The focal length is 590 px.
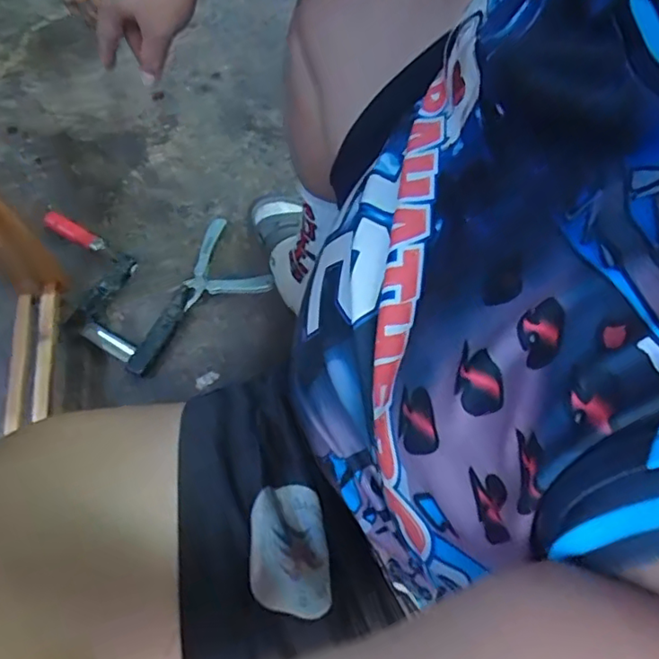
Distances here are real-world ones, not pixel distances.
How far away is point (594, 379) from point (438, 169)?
7.24 inches

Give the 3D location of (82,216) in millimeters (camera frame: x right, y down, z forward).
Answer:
(-397, -181, 949)

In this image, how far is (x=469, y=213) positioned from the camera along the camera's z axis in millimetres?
261

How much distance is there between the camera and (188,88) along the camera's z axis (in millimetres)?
1052

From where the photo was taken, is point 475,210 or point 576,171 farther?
point 475,210

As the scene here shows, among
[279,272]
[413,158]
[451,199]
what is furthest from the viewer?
[279,272]

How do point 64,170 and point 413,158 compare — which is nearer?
point 413,158

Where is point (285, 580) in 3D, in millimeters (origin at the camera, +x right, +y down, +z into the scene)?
(-25, 144, 339)

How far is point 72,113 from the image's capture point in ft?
3.35

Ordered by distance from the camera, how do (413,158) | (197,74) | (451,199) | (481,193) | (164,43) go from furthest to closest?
1. (197,74)
2. (164,43)
3. (413,158)
4. (451,199)
5. (481,193)

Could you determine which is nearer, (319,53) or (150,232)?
(319,53)

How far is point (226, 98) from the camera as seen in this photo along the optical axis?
3.493 ft

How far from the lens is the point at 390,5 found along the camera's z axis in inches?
20.27

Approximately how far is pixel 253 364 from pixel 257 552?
549 mm

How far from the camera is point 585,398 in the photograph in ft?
0.49

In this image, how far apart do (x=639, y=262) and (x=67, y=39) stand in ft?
4.01

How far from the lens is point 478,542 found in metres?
0.20

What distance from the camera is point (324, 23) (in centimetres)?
53.9

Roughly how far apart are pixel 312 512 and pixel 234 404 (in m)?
0.10

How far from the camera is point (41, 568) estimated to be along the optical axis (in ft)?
1.04

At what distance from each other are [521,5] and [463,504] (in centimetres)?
21.4

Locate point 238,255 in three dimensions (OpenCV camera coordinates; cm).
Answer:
(-14.3, -11.6, 92.6)

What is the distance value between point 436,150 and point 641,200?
162 millimetres
